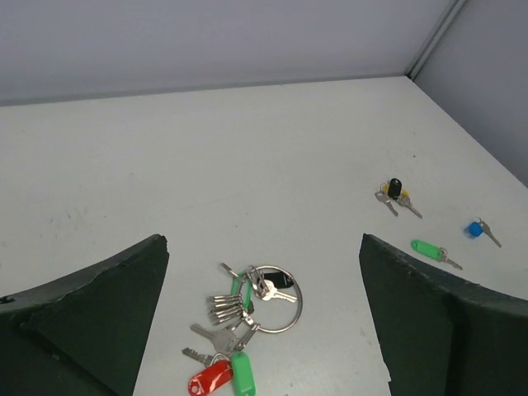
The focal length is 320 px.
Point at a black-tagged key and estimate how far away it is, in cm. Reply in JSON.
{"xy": [281, 280], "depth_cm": 41.8}
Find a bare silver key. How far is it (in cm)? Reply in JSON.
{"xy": [382, 197], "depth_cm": 55.6}
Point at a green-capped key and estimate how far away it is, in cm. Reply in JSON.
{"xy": [242, 374], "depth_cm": 33.2}
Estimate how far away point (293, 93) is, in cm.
69.1
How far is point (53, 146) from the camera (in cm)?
46.4
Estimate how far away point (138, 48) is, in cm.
53.0
